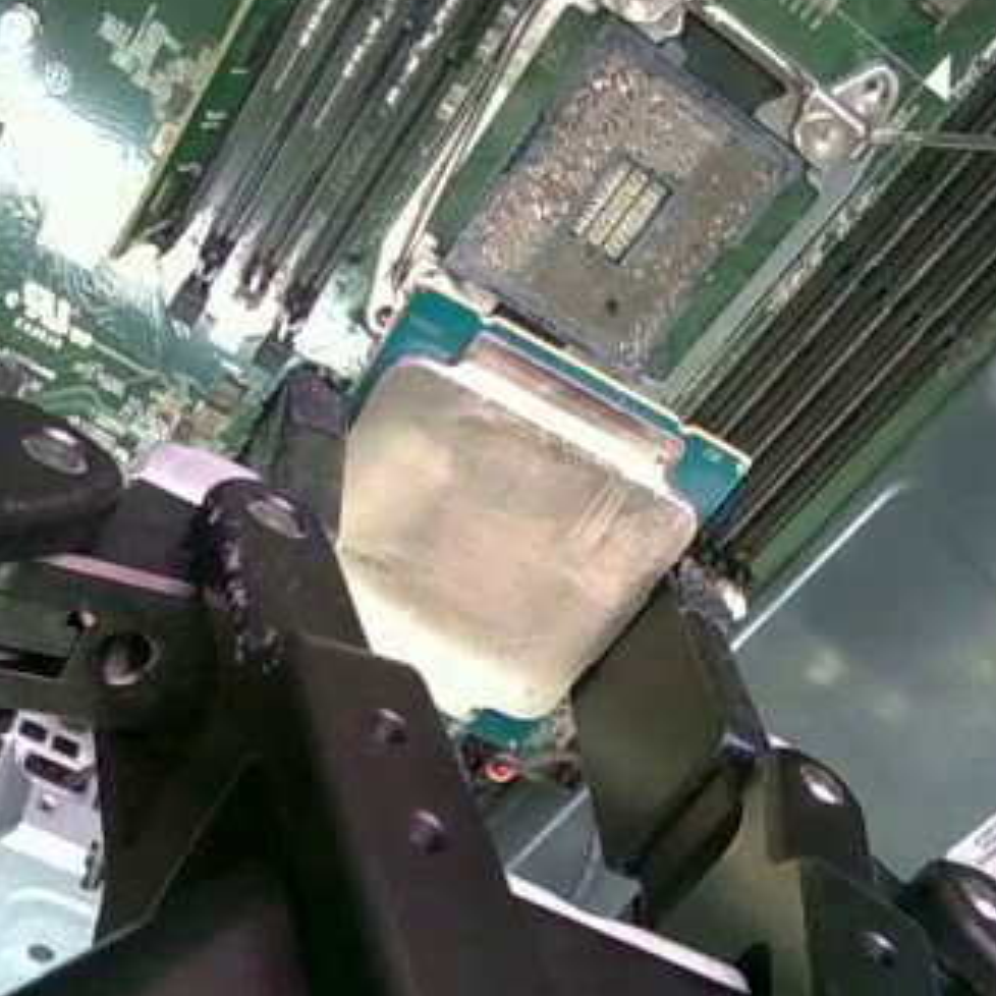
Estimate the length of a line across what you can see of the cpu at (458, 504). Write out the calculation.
Physical size: about 4.2 cm
Edges: (345, 438), (641, 610)
Size in the image = sqrt((641 - 345)^2 + (610 - 438)^2) = 342 px
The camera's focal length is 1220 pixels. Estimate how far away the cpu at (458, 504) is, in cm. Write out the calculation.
Distance from the camera = focal length * physical size / size in the image = 1220 * 4.2 / 342 = 15.0 cm
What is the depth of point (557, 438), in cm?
13.6
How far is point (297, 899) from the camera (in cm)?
7.6
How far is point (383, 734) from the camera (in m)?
0.087
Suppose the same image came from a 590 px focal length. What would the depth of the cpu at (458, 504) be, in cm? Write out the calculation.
Distance from the camera = focal length * physical size / size in the image = 590 * 4.2 / 342 = 7.2 cm
